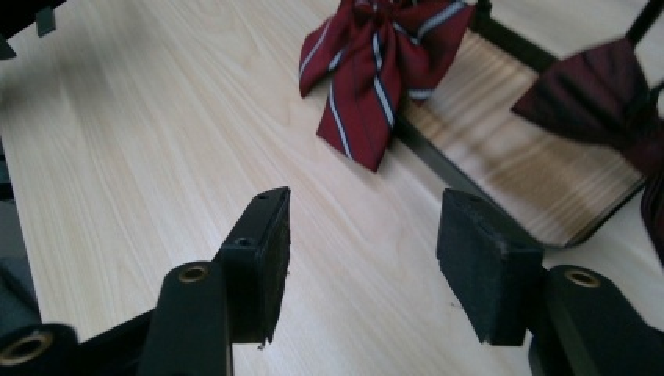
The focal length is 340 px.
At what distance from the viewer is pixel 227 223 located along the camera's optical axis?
0.821ft

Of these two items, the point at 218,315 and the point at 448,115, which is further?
the point at 448,115

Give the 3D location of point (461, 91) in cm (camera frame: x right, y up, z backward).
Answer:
(9.0, 6.7, -23.6)

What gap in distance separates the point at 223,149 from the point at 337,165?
0.098 metres

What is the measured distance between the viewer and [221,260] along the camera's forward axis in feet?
0.233

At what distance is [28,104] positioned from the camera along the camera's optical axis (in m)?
0.357

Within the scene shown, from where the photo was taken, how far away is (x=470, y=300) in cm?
8.4

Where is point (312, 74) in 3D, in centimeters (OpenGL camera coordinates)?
(-1.4, 8.6, -25.7)

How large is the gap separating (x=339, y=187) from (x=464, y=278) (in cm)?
15.8

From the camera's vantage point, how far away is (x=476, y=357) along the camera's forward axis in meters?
0.184

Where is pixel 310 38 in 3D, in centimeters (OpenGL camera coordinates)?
(-1.7, 12.2, -27.8)

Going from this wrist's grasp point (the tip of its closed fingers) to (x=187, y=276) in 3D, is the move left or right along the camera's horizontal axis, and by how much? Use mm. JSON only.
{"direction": "left", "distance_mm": 38}

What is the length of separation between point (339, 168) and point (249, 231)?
0.564ft

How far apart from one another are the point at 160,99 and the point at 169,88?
13mm

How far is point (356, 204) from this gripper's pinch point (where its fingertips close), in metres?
0.121

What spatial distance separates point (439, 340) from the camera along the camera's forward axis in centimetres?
19.1

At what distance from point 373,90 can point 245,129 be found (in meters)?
0.116

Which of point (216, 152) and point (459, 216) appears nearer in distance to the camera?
point (459, 216)

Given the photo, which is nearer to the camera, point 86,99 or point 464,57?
point 464,57

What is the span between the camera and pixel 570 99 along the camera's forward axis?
0.522 feet

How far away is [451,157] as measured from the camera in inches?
8.72

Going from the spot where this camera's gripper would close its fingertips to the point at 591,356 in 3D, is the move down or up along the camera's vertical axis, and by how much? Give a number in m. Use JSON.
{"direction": "down", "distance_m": 0.018}

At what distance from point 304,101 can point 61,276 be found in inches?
9.32

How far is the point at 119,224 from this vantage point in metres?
0.272

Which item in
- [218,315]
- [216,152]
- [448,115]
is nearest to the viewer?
[218,315]

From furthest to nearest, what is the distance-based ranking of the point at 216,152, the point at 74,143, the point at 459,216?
the point at 74,143 > the point at 216,152 > the point at 459,216

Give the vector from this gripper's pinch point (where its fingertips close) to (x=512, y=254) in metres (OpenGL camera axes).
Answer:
(0.028, -0.007, 0.044)
